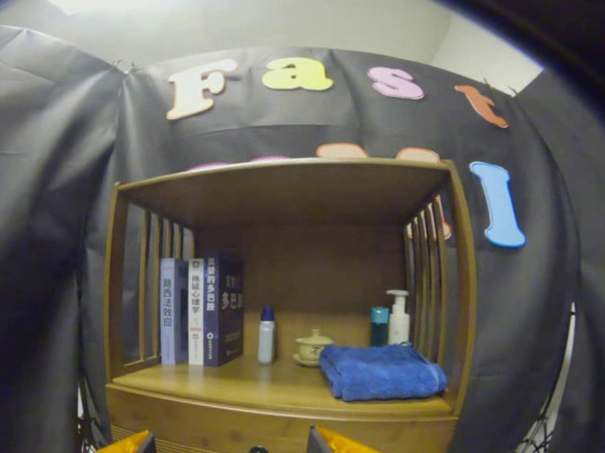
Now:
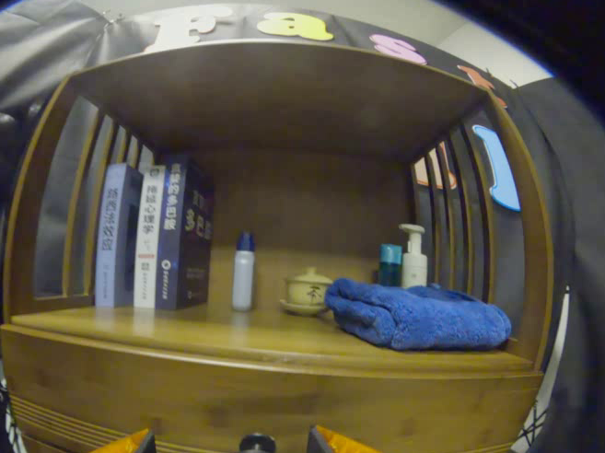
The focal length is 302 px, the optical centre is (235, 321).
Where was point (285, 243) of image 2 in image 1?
[300, 307]
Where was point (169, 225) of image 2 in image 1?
[210, 307]
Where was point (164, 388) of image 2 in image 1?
[209, 422]
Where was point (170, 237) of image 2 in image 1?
[211, 315]
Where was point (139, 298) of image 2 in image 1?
[192, 358]
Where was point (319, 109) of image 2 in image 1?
[315, 200]
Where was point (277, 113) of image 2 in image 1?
[284, 205]
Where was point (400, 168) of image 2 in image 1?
[394, 232]
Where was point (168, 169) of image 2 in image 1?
[205, 263]
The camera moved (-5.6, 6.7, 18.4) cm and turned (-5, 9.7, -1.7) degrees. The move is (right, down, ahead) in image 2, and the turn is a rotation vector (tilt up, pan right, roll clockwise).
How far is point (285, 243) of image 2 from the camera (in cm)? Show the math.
Same point in image 1: (300, 307)
Lens distortion: too large to triangulate
Depth ≈ 55.1 cm
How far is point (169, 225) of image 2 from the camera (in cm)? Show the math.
Same point in image 1: (210, 307)
Lens distortion: too large to triangulate
Depth ≈ 41.1 cm
